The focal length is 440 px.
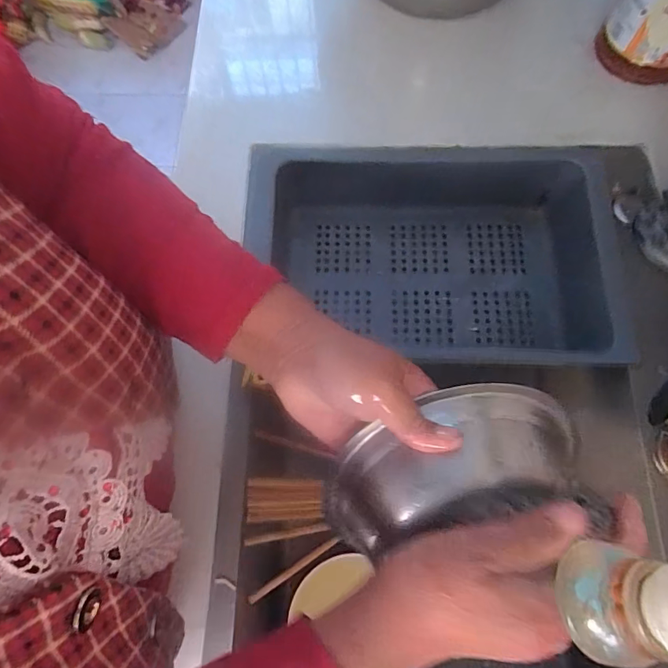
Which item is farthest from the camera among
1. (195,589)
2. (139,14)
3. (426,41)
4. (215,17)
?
(139,14)

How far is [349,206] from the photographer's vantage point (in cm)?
56.7

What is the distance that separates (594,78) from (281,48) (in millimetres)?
503

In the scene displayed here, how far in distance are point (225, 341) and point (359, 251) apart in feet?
1.009

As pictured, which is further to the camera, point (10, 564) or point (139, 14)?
point (139, 14)

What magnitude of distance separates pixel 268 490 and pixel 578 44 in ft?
2.105

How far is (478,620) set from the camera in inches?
8.02

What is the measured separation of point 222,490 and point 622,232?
0.479 meters

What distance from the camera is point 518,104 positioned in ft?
2.179

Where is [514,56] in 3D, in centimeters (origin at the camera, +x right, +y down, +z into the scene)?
(24.7, -38.0, 60.0)

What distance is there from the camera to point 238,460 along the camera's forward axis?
1.341 ft

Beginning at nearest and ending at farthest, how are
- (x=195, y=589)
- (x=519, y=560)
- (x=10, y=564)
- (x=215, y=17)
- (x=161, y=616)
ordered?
(x=10, y=564) → (x=519, y=560) → (x=161, y=616) → (x=195, y=589) → (x=215, y=17)

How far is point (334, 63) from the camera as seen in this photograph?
75.4 cm

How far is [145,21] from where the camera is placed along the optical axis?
5.185 ft

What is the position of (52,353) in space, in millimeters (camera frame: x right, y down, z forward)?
(-118, 8, 184)

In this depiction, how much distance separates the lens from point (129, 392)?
24.0 cm

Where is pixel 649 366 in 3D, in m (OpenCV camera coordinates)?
(0.297, 0.031, 0.412)

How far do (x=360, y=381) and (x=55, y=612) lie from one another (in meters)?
0.173

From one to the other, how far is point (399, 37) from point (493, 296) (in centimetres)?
40.8

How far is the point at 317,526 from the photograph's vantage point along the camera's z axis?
0.424 meters

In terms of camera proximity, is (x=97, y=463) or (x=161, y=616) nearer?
(x=97, y=463)

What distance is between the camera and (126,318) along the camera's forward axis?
252 mm

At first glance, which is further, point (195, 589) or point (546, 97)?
point (546, 97)
